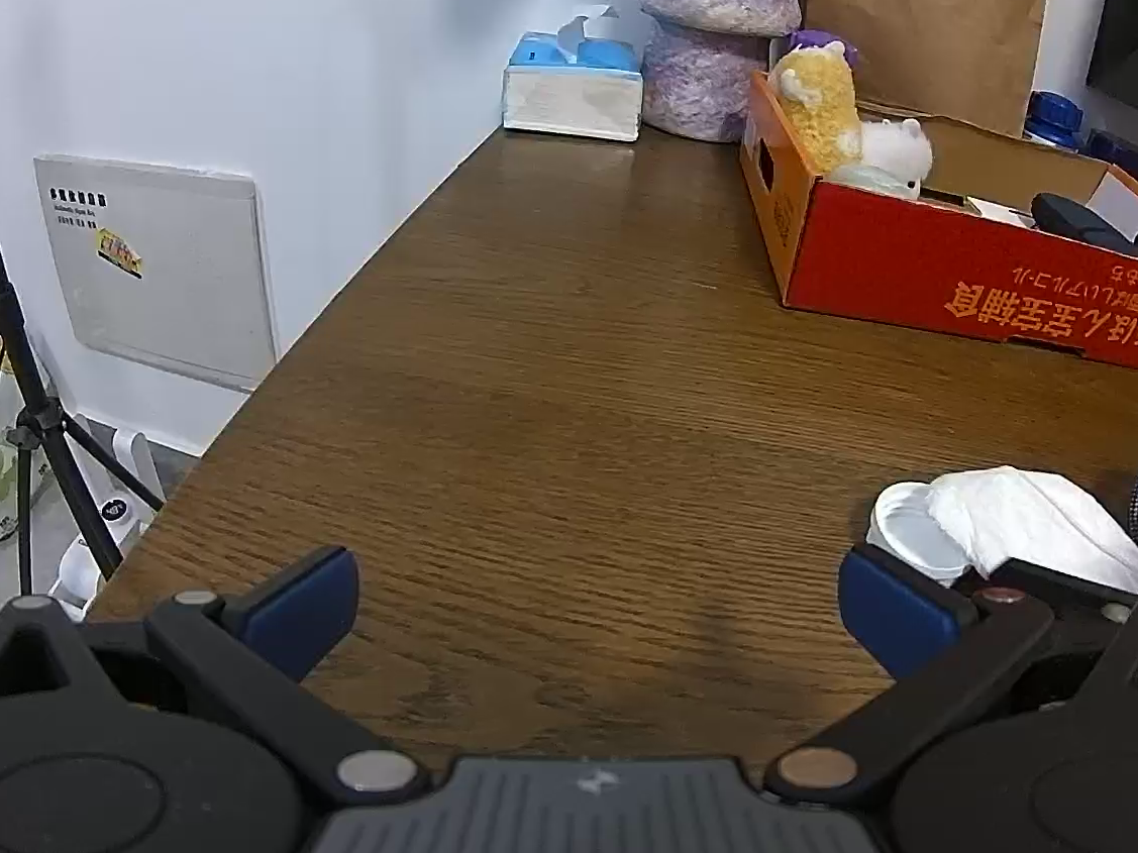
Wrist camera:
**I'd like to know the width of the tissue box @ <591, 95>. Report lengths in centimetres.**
10.0 cm

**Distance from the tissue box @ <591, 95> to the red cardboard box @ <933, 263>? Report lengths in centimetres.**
28.8 cm

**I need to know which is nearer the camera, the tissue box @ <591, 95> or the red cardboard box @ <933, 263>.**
the red cardboard box

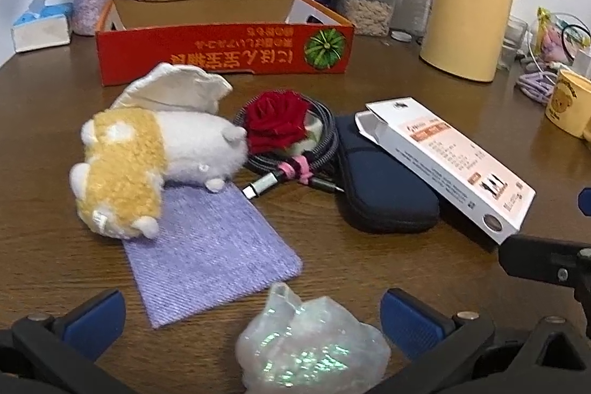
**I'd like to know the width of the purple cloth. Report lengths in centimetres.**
9.3 cm

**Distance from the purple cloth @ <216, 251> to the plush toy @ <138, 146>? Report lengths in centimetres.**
8.3 cm

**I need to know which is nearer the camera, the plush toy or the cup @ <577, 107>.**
the plush toy

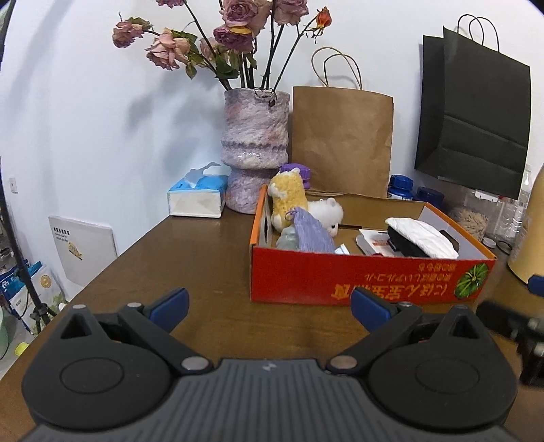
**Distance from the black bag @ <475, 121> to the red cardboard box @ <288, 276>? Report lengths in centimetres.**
46.8 cm

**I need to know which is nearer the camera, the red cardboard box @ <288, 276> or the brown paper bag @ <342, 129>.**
the red cardboard box

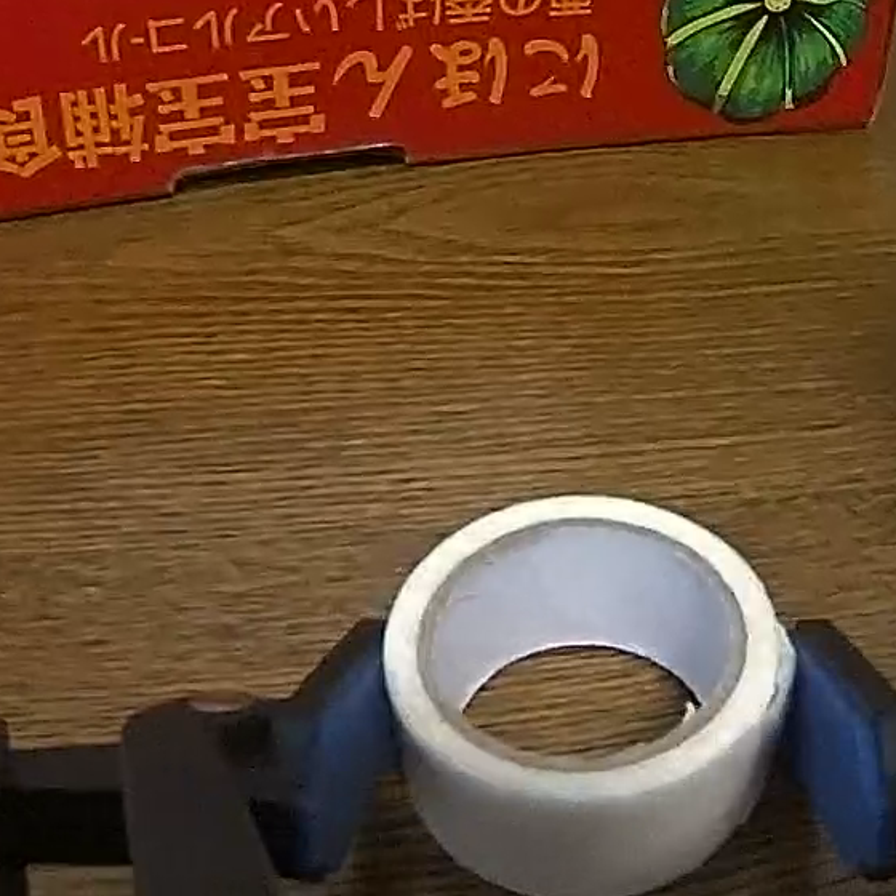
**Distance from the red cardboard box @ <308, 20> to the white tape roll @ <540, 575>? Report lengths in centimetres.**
15.8 cm

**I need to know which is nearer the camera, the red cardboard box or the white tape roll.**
the white tape roll

